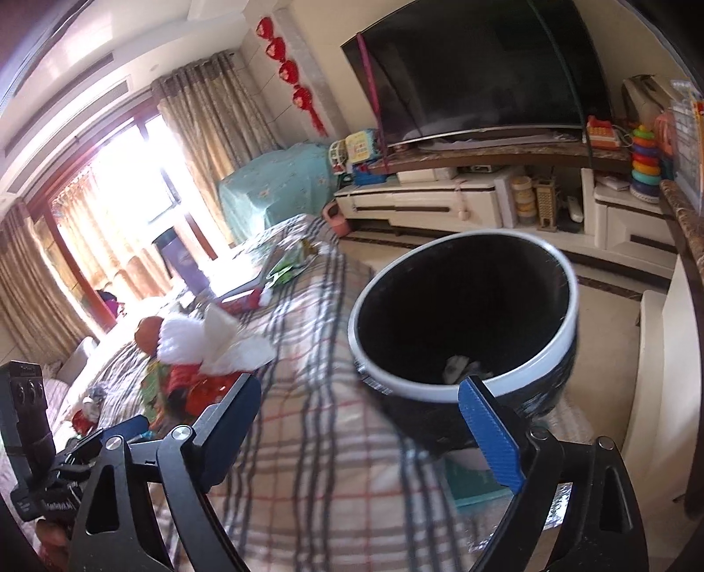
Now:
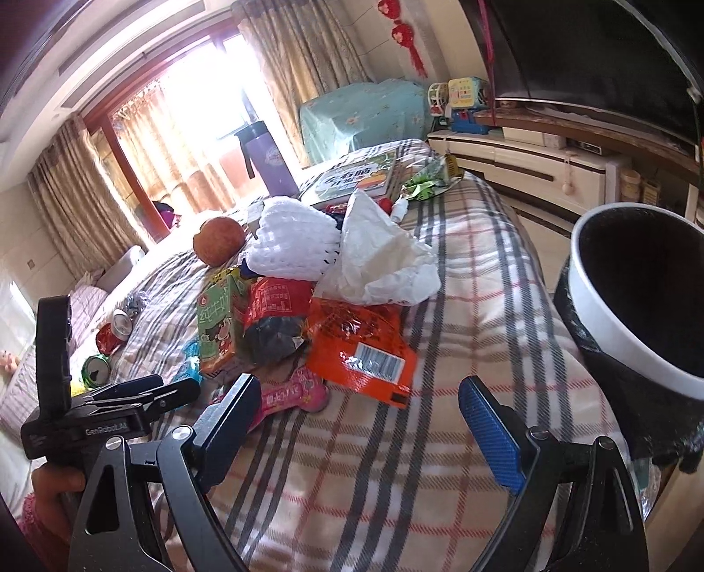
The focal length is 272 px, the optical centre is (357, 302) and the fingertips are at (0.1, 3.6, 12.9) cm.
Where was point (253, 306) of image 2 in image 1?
[170, 383]
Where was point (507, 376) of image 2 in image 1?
[299, 405]
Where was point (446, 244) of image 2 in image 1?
[286, 321]
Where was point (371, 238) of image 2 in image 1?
[216, 336]
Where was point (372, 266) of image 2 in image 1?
[218, 353]
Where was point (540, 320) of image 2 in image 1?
[323, 366]
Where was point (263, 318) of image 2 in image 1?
[174, 390]
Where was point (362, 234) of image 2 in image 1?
[211, 335]
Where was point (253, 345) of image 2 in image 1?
[174, 407]
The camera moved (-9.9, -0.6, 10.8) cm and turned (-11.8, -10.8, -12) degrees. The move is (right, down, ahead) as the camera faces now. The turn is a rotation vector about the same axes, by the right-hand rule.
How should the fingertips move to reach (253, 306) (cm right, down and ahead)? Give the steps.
In image 1: (170, 383)
Lens distortion: too large to triangulate
Estimated depth ≈ 18.4 cm
Right of the camera ≈ -7.4 cm
Down from the camera ≈ 0.3 cm
Offset = (right, down, depth) - fingertips = (-7.4, 0.3, 18.4) - (0.1, 3.6, 12.9) = (-7.5, -3.3, 5.5) cm
If I closed now, would that point be between the fingertips? no
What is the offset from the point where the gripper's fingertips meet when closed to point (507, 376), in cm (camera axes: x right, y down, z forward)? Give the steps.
In image 1: (299, 405)
Lens distortion: too large to triangulate
Estimated depth ≈ 12.7 cm
Right of the camera ≈ 8.1 cm
Down from the camera ≈ 4.0 cm
Offset = (right, down, depth) - fingertips = (8.1, 4.0, 12.7) - (0.1, 3.6, 12.9) = (8.0, 0.4, -0.2) cm
If I closed now, would that point be between the fingertips? no
